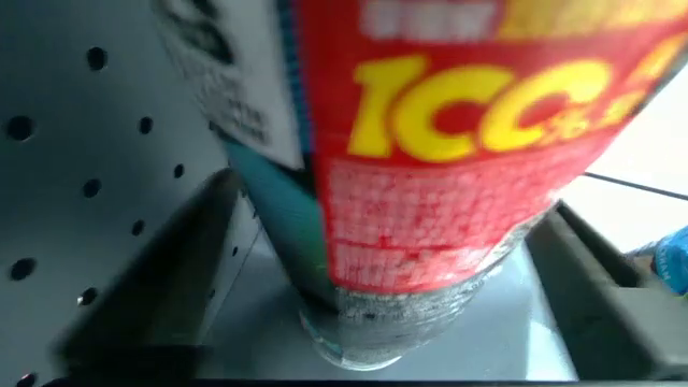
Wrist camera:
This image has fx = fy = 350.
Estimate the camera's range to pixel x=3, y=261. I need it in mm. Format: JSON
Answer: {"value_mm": 77}
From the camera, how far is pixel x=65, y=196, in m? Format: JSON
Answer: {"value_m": 0.09}
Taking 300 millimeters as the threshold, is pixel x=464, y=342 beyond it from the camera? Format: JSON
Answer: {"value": false}
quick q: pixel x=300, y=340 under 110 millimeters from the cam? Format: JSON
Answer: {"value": false}
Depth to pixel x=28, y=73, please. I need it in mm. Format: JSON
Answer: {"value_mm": 72}
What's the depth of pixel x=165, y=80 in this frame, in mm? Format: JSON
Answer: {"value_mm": 105}
